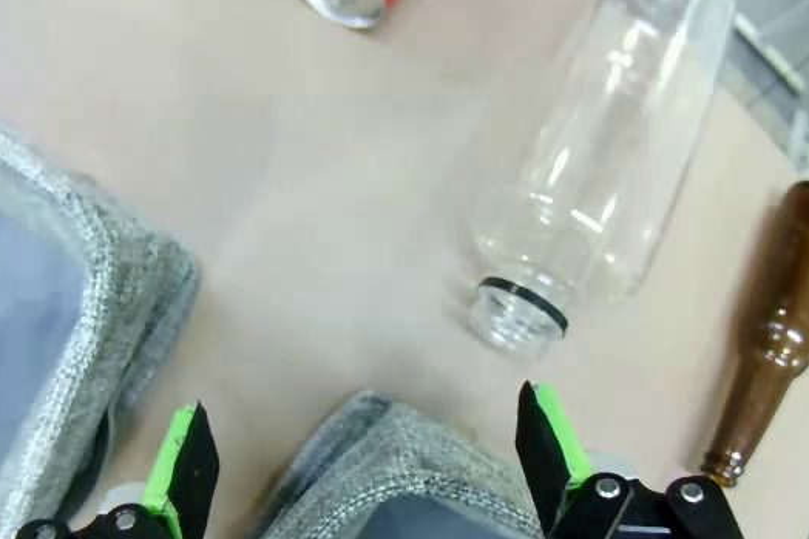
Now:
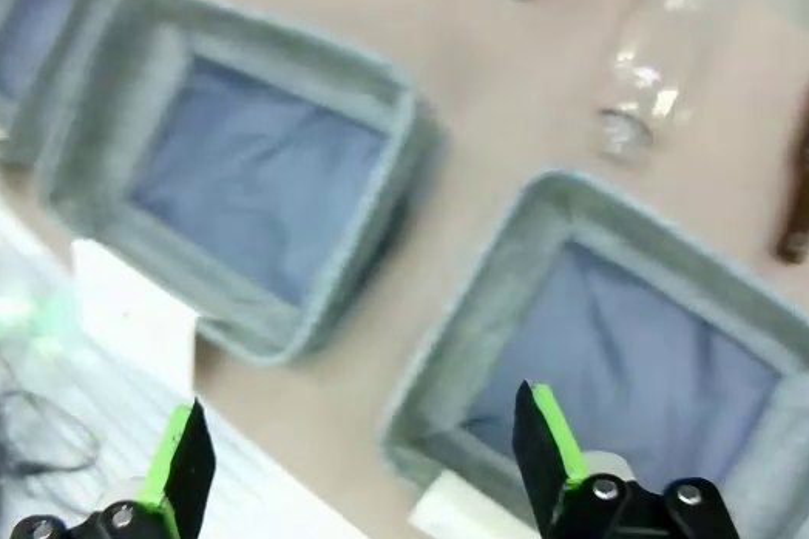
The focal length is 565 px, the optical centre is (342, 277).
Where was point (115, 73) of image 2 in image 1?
out of view
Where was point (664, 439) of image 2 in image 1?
out of view
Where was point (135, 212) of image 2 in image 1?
out of view
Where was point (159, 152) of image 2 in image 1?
out of view
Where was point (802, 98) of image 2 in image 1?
[753, 231]
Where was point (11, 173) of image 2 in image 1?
out of view
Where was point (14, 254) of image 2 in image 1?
out of view
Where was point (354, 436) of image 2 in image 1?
out of view
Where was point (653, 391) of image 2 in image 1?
out of view
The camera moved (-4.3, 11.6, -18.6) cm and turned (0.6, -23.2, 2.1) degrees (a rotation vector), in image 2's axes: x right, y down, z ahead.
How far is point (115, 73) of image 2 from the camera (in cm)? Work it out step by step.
Same point in image 1: out of view, so can't triangulate
Estimated depth: about 46.1 cm
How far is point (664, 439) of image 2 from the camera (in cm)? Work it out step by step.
Same point in image 1: out of view, so can't triangulate
Estimated depth: about 35.6 cm
